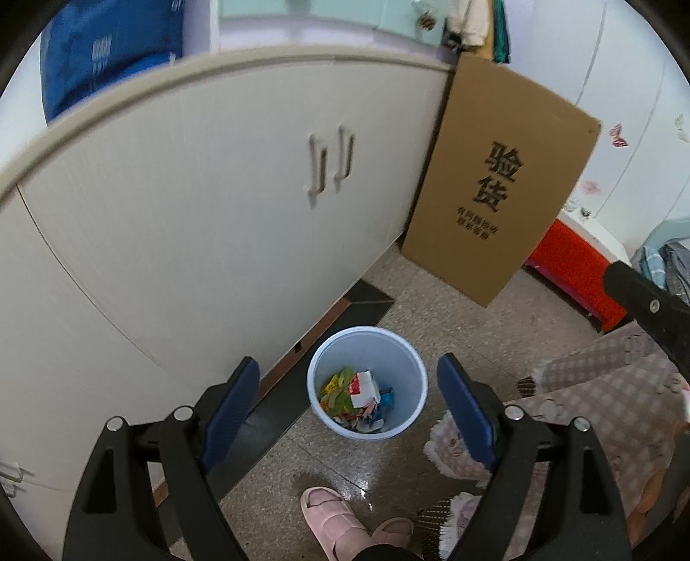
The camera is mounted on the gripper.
> depth check: point column 149, row 223 beyond point column 495, row 326?
A) No B) Yes
A) No
> depth check: point column 159, row 106 beyond point column 396, row 316?
A) No B) Yes
A) No
> depth check: point column 551, row 300 beyond point column 329, row 70?
A) No B) Yes
B) Yes
> Is point column 412, row 236 more distant from the camera than 600 mm?
A) Yes B) No
A) Yes
> how far is it point column 396, row 316 to point column 495, row 326
A) 420 mm B) 123 mm C) 227 mm
A) 420 mm
> How much is the distance from point column 329, row 70 to point column 159, row 106?
A) 228 mm B) 494 mm
A) 228 mm
